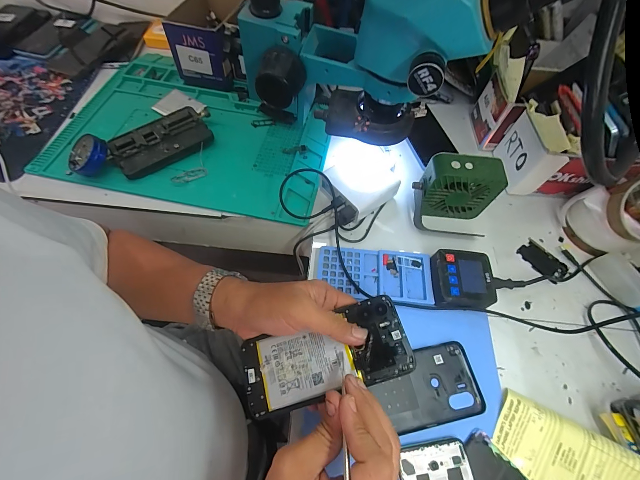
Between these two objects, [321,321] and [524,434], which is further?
[524,434]

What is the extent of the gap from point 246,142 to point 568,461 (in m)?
0.57

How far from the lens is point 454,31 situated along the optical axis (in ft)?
0.79

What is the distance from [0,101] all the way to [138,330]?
1.932 feet

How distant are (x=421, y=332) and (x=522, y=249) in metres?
0.22

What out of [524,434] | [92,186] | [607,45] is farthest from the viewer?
[92,186]

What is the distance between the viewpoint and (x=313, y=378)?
0.884 feet

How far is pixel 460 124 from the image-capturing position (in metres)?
0.56

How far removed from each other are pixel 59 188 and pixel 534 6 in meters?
0.62

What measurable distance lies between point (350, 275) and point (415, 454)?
19.9cm

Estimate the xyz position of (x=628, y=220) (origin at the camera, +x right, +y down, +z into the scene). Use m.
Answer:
(0.406, -0.026, 0.379)

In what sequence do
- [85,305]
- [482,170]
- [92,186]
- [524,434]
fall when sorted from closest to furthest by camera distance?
1. [85,305]
2. [524,434]
3. [482,170]
4. [92,186]

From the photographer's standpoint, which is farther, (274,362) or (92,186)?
(92,186)

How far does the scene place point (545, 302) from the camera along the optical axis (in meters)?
0.39

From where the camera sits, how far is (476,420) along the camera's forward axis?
12.25 inches

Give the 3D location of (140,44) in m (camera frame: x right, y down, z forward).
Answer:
(-0.390, -0.423, 0.624)

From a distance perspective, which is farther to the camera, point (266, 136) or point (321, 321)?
point (266, 136)

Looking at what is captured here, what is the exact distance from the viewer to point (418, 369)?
13.09 inches

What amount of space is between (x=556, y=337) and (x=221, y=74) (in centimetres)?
66.6

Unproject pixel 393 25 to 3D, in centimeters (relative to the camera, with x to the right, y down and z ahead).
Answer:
(6.6, -19.2, 25.7)

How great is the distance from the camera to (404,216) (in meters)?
0.44

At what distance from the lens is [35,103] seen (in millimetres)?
525

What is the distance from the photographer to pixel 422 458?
0.937ft
